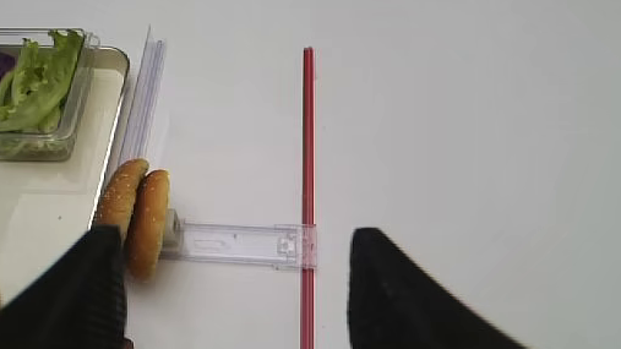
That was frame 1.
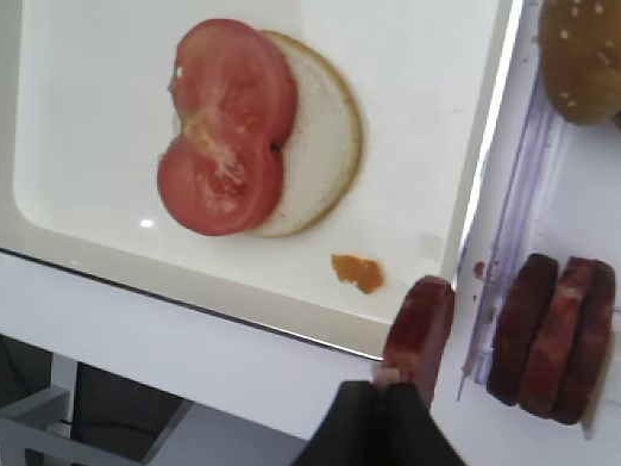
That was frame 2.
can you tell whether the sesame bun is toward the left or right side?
right
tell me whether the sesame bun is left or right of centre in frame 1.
left
